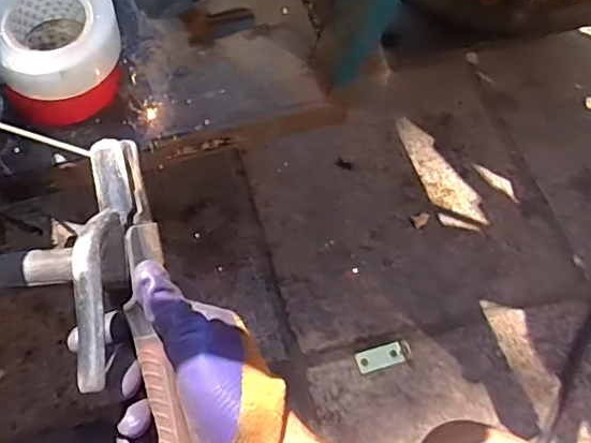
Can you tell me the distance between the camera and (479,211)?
0.92 m

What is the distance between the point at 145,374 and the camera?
402 mm

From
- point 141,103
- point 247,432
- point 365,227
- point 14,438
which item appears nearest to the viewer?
point 247,432

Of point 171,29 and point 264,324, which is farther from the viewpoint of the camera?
point 264,324

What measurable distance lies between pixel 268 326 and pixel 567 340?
391 mm

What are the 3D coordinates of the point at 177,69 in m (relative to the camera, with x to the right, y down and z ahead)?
(-0.132, -0.169, 0.651)

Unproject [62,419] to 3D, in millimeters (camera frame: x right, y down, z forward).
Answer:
(-291, 244, 761)

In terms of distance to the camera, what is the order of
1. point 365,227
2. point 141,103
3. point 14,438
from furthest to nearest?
1. point 365,227
2. point 14,438
3. point 141,103

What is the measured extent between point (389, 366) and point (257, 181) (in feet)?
1.00

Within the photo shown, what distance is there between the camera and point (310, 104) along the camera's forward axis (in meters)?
0.66

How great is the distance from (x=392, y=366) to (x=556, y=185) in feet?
1.24

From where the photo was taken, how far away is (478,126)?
38.77 inches

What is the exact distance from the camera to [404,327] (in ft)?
2.79

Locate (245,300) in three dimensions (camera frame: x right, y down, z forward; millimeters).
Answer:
(-72, 106, 845)

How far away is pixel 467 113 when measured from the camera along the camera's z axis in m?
0.99

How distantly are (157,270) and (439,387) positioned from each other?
54.0 cm

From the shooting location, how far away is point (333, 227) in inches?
35.10

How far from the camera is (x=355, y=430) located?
0.80 m

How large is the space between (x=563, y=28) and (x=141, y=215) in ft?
2.75

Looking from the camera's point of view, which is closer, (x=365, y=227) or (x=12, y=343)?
(x=12, y=343)

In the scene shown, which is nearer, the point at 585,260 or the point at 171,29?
the point at 171,29

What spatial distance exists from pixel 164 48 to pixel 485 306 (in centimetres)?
55.0

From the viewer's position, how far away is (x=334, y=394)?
81.4cm
